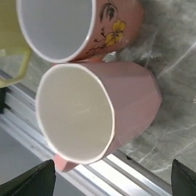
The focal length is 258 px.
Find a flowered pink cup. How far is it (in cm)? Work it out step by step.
Pixel: (70, 15)
Edge pixels: (19, 21), (141, 21)
Apparent size = 141 - 19 = 122 px
Real size ≈ 11.3 cm
Distance = focal length · real size / apparent size = 258 · 11.3 / 122 = 23.9 cm
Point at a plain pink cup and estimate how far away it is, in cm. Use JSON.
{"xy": [96, 107], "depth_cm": 23.1}
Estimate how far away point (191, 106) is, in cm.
26.5
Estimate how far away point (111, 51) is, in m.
0.235
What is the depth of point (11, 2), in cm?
26.9
